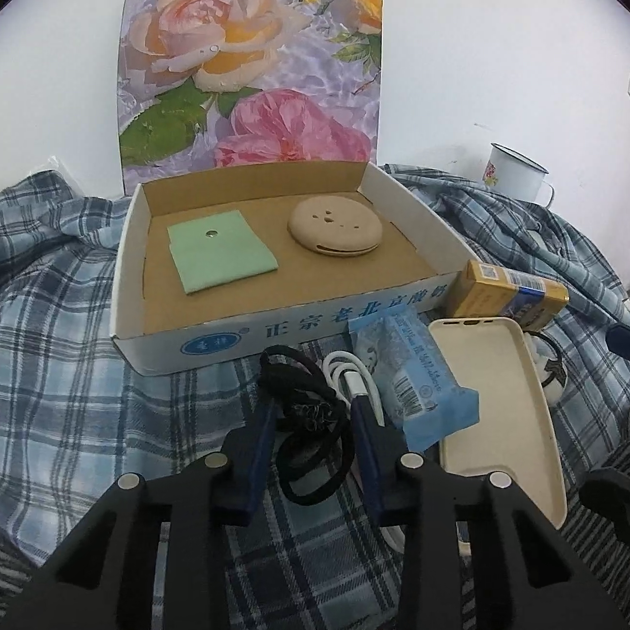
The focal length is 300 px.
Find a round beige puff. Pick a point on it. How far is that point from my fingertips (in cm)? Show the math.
Where the fingertips would meet: at (311, 403), depth ≈ 13.1 cm
Round beige puff: at (336, 227), depth ≈ 23.8 cm
Ahead = object depth - fingertip depth = 23.8 - 13.1 = 10.7 cm
Right of the fingertips ≈ 2.0 cm
Down from the fingertips ≈ -11.7 cm
Total distance = √(ahead² + right² + down²) = √(10.7² + 2.0² + (-11.7)²) = 16.0 cm
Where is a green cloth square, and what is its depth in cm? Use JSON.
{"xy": [219, 250], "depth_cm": 21.5}
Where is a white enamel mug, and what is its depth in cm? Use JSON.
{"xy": [515, 172], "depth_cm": 32.3}
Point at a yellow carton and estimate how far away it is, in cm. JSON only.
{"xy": [512, 291], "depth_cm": 15.7}
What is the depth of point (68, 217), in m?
0.20
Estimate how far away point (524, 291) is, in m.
0.15
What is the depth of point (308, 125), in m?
0.28
